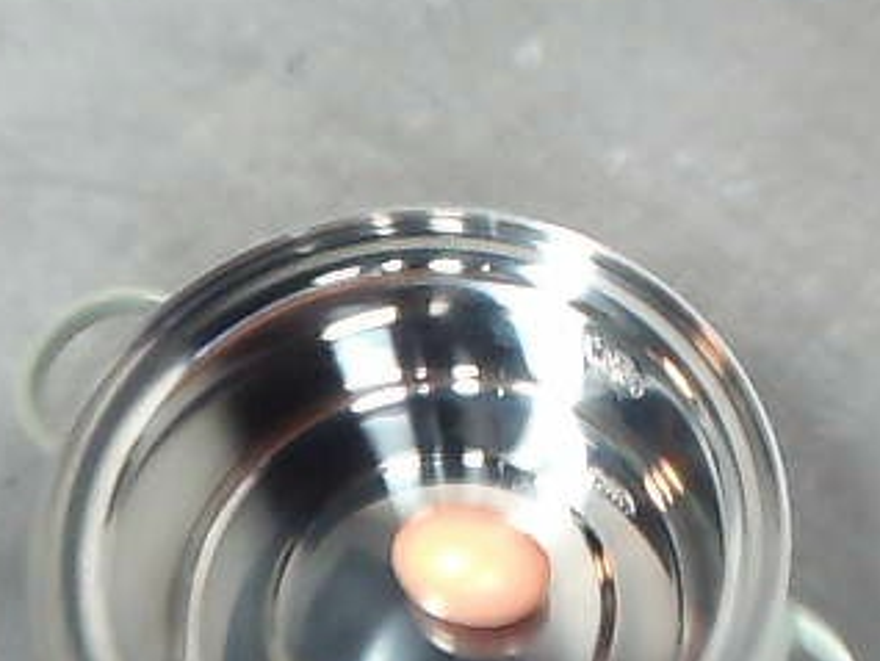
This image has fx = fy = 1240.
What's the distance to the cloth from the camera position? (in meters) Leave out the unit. Not in the image
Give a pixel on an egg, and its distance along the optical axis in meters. (471,568), 0.433 m
